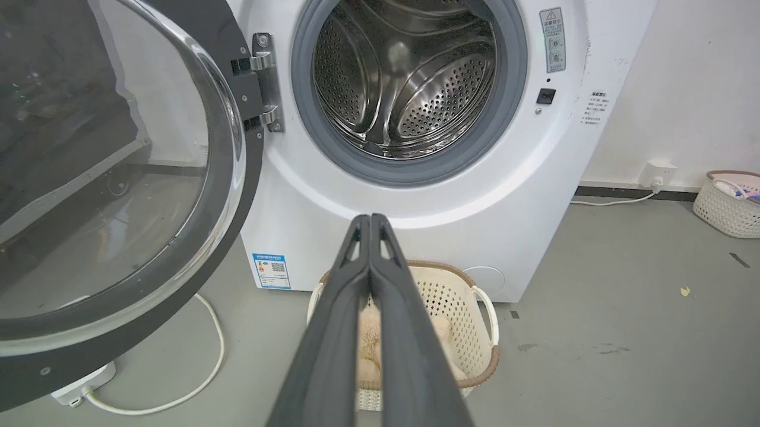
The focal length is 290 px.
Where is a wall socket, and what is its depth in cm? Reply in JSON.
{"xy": [661, 169], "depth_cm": 99.8}
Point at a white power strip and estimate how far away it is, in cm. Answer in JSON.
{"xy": [69, 395], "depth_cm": 47.4}
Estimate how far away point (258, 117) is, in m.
0.416
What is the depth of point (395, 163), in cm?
52.6
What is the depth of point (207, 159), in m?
0.345
